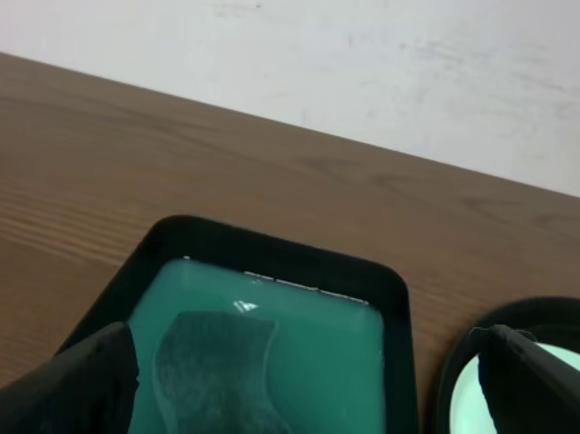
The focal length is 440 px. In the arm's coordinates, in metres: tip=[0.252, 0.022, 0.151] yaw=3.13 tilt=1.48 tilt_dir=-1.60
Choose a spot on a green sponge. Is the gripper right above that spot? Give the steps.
Green sponge: pixel (213, 349)
Spot straight below the gripper: below the image
Error right in the image ≈ -0.024 m
Error up in the image ≈ 0.106 m
Image right, in the arm's axes = (cos(yaw), sin(yaw)) = (cos(3.13), sin(3.13)) = (-1.000, 0.012)
Image up, in the arm's axes = (-sin(yaw), cos(yaw)) = (-0.012, -1.000)
Move = error right × image right + error up × image up = -0.024 × (-1.000, 0.012) + 0.106 × (-0.012, -1.000) = (0.023, -0.106) m
New position = tip + move = (0.252, 0.022) + (0.023, -0.106) = (0.275, -0.084) m
Length of the move = √(0.023² + (-0.106)²) = 0.108 m
Lined up (within 0.02 m)? 0.108 ≥ 0.02, so no
